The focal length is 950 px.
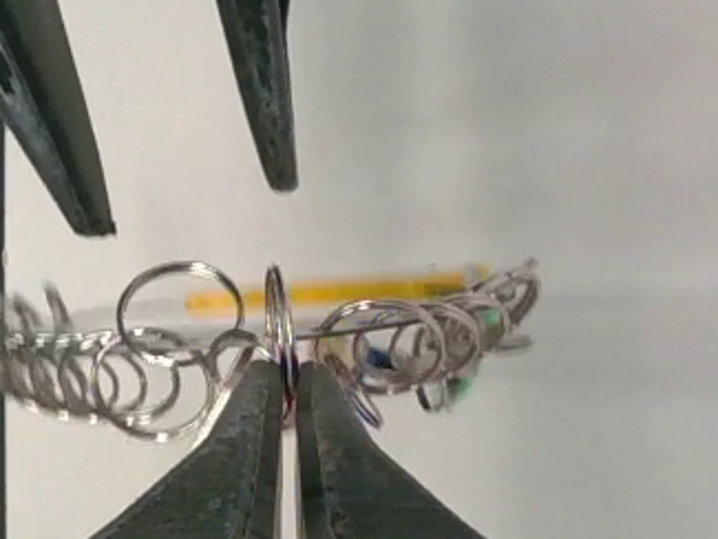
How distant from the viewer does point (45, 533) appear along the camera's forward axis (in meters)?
0.326

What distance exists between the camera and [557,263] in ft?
1.205

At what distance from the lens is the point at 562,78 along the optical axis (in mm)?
371

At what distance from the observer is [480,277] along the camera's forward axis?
36.1cm

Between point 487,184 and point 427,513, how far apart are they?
11.09 inches

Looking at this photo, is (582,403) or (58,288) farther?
(582,403)

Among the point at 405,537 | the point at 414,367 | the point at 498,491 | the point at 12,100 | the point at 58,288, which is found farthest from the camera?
the point at 498,491

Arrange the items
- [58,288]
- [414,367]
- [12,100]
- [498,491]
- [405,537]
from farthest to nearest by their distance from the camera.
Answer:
1. [498,491]
2. [58,288]
3. [414,367]
4. [12,100]
5. [405,537]

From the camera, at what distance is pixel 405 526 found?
0.282 ft

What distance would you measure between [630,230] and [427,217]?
8.1cm

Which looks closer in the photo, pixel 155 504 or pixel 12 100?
pixel 155 504

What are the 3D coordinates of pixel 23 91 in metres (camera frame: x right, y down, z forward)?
(-0.051, -0.027, 0.140)

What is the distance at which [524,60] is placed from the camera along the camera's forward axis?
1.208 feet

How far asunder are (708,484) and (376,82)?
0.658ft

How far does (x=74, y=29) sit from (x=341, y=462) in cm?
27.6

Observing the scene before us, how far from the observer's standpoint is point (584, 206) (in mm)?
370

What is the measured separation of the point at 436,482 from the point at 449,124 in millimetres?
134

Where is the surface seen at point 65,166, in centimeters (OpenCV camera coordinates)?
(-4.7, -1.6, 14.9)

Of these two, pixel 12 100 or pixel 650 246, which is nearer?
pixel 12 100

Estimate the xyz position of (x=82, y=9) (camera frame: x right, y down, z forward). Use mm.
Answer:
(-100, -94, 337)

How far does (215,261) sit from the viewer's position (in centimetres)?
34.3

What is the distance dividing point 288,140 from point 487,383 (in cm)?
22.1

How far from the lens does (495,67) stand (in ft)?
1.201
